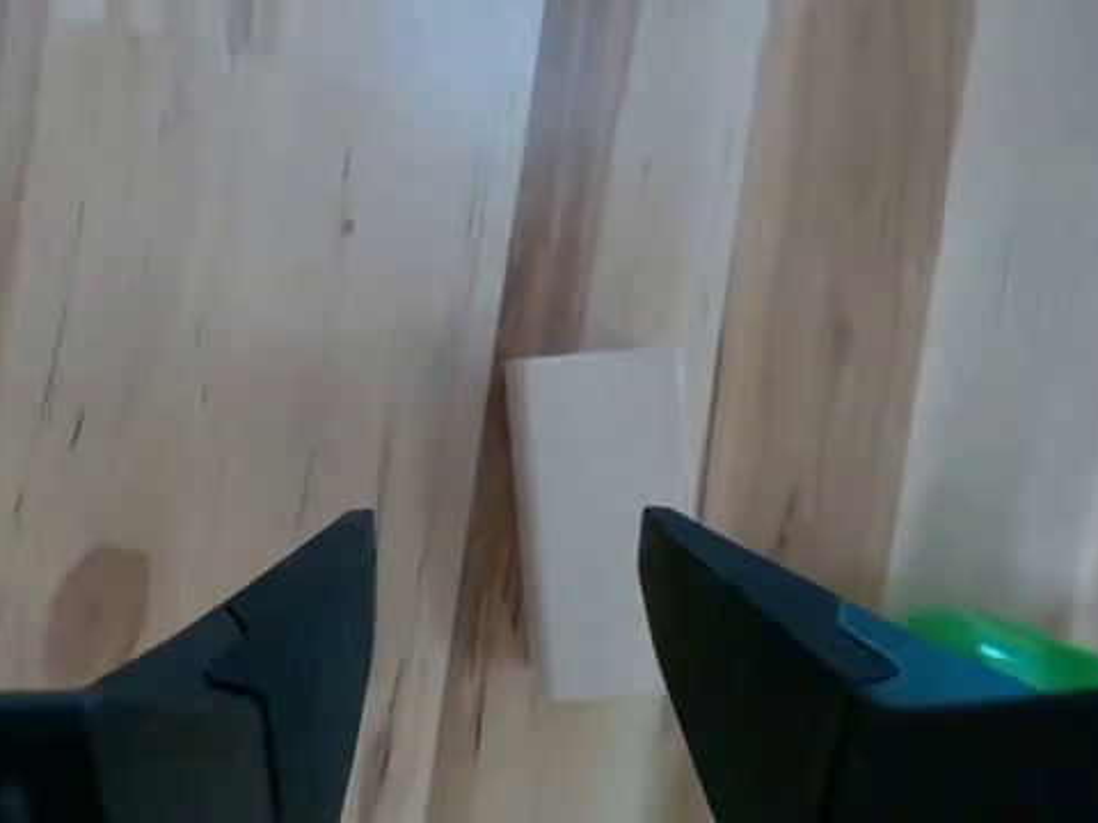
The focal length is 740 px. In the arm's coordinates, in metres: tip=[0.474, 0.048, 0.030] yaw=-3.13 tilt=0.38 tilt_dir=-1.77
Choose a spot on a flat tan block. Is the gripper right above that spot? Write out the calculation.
Flat tan block: at (600, 515)
Where the gripper would land: (483, 512)
Error right in the picture ≈ 0.019 m
Error up in the picture ≈ 0.001 m
Picture right, in the arm's axes = (cos(yaw), sin(yaw)) = (cos(-3.13), sin(-3.13)) = (-1.000, -0.012)
Picture up, in the arm's axes = (-sin(yaw), cos(yaw)) = (0.012, -1.000)
Move = error right × picture right + error up × picture up = 0.019 × (-1.000, -0.012) + 0.001 × (0.012, -1.000) = (-0.019, -0.001) m
New position = tip + move = (0.474, 0.048) + (-0.019, -0.001) = (0.455, 0.047) m
Distance to move = √((-0.019)² + (-0.001)²) = 0.019 m
Lined up (within 0.02 m)? 0.019 < 0.02, so yes
